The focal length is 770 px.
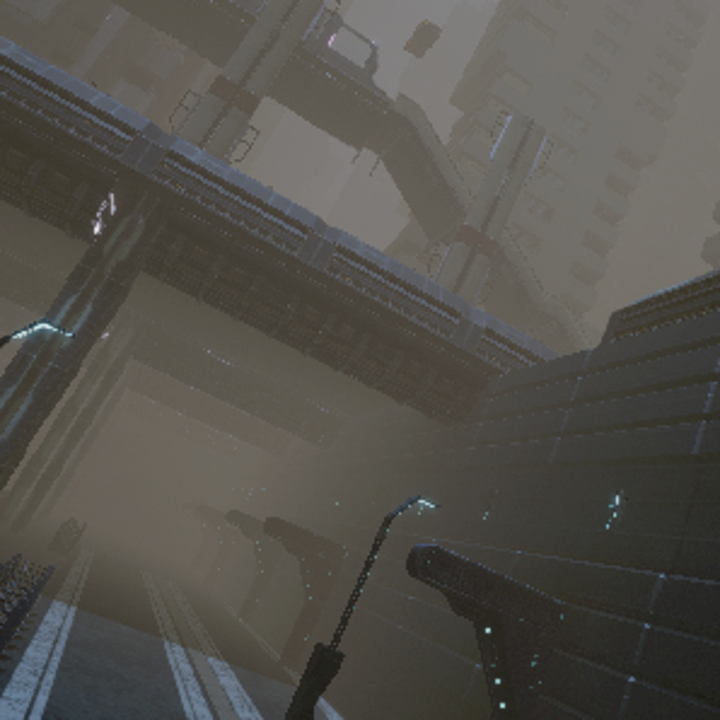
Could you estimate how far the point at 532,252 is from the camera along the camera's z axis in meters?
59.0

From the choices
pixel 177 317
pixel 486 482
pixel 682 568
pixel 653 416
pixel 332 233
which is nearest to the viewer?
pixel 682 568

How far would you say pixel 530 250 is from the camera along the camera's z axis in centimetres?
5891

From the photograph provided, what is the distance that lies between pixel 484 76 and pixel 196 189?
45.8 meters

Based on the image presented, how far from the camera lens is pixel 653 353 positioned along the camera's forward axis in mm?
18100

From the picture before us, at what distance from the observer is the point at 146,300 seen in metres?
40.8

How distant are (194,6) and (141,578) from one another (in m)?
30.4

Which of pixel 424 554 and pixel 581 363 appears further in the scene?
pixel 581 363

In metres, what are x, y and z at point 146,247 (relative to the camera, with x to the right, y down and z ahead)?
(-6.55, -3.70, 26.14)

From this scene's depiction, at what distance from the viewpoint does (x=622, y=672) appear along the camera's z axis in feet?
46.6

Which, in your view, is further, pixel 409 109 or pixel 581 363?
pixel 409 109

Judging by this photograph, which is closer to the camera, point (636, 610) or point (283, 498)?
point (636, 610)

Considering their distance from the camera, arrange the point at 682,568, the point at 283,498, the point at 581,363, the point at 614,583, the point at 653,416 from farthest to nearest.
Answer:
the point at 283,498 → the point at 581,363 → the point at 653,416 → the point at 614,583 → the point at 682,568

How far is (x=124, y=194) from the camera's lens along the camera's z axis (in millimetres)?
27329

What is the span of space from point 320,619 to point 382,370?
12.2m

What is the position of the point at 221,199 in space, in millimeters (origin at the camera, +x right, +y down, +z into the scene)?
(-4264, -5259, 25789)

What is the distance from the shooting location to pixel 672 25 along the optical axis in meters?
66.0

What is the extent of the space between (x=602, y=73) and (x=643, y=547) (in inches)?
2292

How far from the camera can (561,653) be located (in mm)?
16215

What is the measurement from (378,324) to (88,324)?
8.80 m

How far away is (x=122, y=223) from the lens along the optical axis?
25.8 m

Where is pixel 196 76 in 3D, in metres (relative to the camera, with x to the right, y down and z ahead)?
(-12.37, -22.51, 62.62)

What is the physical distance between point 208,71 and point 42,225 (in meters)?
38.0
